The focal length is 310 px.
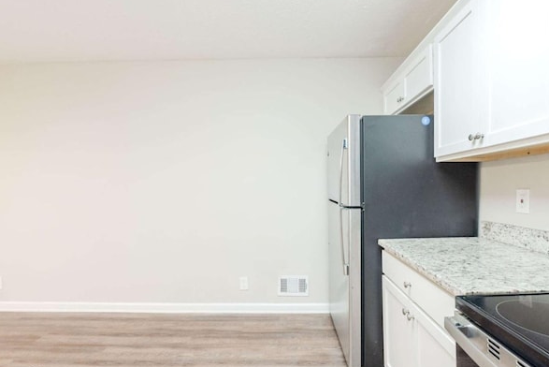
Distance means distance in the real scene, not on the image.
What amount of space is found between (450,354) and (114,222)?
302 centimetres

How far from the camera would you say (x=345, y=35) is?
2.56 m

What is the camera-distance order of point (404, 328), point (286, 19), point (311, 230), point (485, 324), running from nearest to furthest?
point (485, 324)
point (404, 328)
point (286, 19)
point (311, 230)

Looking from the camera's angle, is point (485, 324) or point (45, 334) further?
point (45, 334)

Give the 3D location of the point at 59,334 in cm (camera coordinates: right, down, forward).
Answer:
(-181, 128, 265)

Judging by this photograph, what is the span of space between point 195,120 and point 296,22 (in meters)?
1.33

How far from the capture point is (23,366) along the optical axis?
2197 mm

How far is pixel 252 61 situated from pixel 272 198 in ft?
4.42

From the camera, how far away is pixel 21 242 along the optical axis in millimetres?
3176

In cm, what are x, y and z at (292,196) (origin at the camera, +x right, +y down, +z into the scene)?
(18, 13, 303)

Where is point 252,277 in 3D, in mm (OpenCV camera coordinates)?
(-218, 926, 3039)

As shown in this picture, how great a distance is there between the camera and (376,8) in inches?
86.0

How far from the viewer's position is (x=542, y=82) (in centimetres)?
110

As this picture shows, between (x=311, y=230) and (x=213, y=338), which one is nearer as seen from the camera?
(x=213, y=338)

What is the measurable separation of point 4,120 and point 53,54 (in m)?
0.87

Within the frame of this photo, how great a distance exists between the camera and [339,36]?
2.59 m

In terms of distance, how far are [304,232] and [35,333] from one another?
2.49 meters

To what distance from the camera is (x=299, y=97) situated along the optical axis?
9.96 ft

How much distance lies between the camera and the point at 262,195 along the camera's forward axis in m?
3.04

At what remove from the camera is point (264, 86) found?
3053 millimetres

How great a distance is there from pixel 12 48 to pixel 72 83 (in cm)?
50

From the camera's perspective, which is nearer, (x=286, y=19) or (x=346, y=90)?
(x=286, y=19)

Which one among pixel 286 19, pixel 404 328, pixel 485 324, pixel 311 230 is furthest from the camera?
pixel 311 230
